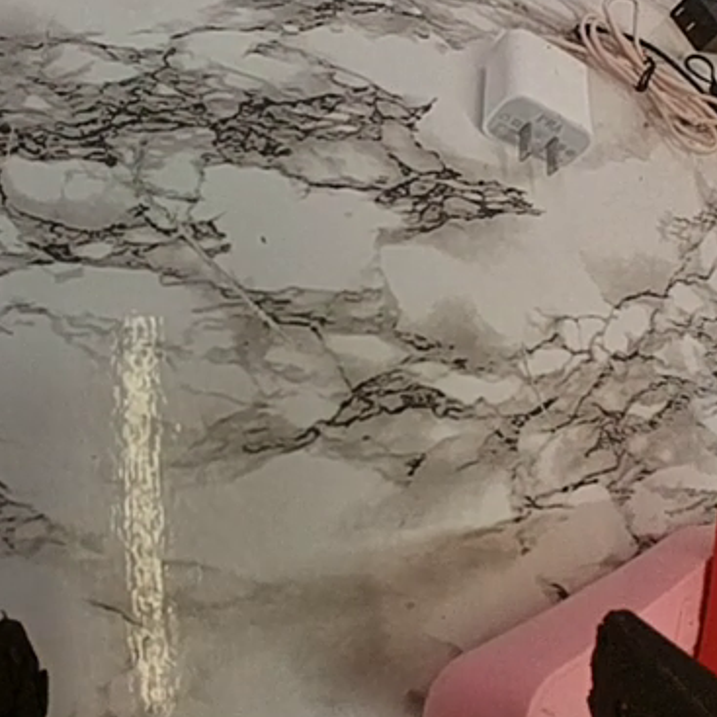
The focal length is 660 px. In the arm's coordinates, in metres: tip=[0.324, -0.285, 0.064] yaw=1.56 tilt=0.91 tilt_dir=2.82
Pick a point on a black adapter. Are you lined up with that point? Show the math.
Black adapter: at (708, 22)
Where the gripper would land if lowered straight down: (227, 640)
Gap right in the picture ~ 0.294 m
Gap up in the picture ~ 0.328 m
Picture right, in the arm's axes = (cos(yaw), sin(yaw)) = (cos(1.56), sin(1.56)) = (0.011, 1.000)
Picture up, in the arm's axes = (-sin(yaw), cos(yaw)) = (-1.000, 0.011)
Move = gap right * picture right + gap up * picture up = 0.294 * (0.011, 1.000) + 0.328 * (-1.000, 0.011) = (-0.325, 0.298) m
Target = tip + move = (0.324, -0.285) + (-0.325, 0.298) = (-0.001, 0.013) m
Length of the move = sqrt((-0.325)**2 + 0.298**2) = 0.441 m
Lined up (within 0.02 m)? 0.441 >= 0.02, so no
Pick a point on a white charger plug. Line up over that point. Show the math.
White charger plug: at (538, 110)
Where the gripper would land if lowered straight down: (227, 640)
Gap right in the picture ~ 0.103 m
Gap up in the picture ~ 0.171 m
Picture right, in the arm's axes = (cos(yaw), sin(yaw)) = (cos(1.56), sin(1.56)) = (0.011, 1.000)
Picture up, in the arm's axes = (-sin(yaw), cos(yaw)) = (-1.000, 0.011)
Move = gap right * picture right + gap up * picture up = 0.103 * (0.011, 1.000) + 0.171 * (-1.000, 0.011) = (-0.170, 0.105) m
Target = tip + move = (0.324, -0.285) + (-0.170, 0.105) = (0.154, -0.180) m
Length of the move = sqrt((-0.170)**2 + 0.105**2) = 0.200 m
Lined up to begin with (within 0.02 m)? 0.200 >= 0.02, so no
